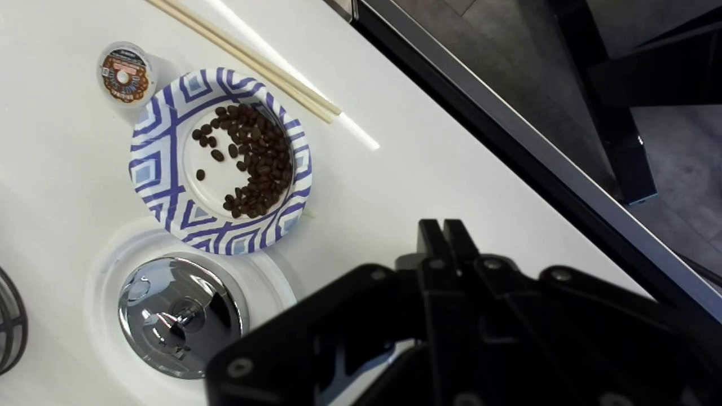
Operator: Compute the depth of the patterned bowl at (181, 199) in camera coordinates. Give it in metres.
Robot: 0.364
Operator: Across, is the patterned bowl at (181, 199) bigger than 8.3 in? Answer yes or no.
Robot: No
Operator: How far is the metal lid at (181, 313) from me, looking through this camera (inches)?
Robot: 15.6
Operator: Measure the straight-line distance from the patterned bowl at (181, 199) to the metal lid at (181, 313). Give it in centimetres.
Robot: 11.5
